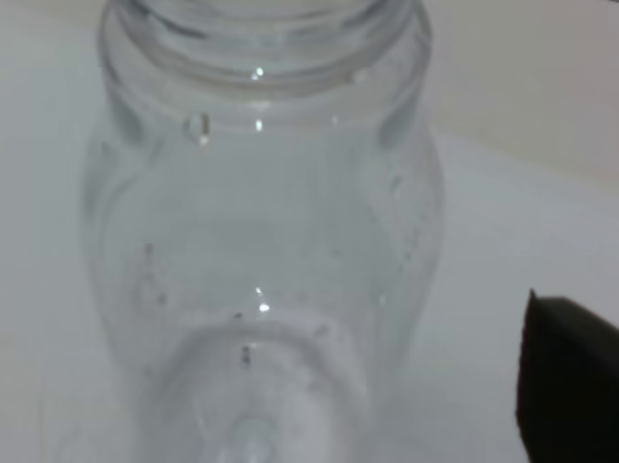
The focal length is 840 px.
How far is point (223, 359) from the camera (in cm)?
24.1
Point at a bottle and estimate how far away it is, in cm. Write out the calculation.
Position in the image: (264, 188)
Endpoints: (90, 148), (432, 148)
Apparent size = 432 - 90 = 342 px
Physical size ≈ 12.4 cm
Depth = focal length * physical size / apparent size = 840 * 12.4 / 342 = 30.5 cm
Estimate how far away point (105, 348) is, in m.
0.25
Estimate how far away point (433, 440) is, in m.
0.23
